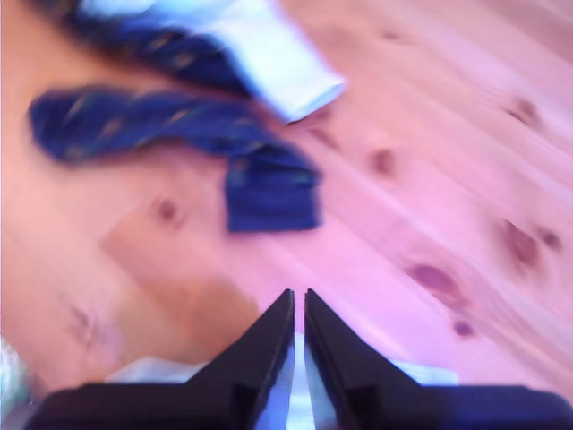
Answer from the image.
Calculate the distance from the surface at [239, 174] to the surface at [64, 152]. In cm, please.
Approximately 14.0 centimetres
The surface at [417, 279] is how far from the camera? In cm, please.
Approximately 31.6 centimetres
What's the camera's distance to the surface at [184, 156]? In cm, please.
Approximately 34.1 centimetres
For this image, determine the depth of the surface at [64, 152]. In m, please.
Approximately 0.324 metres
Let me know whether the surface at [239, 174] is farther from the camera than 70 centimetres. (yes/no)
No
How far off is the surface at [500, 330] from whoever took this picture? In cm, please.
Approximately 30.6 centimetres
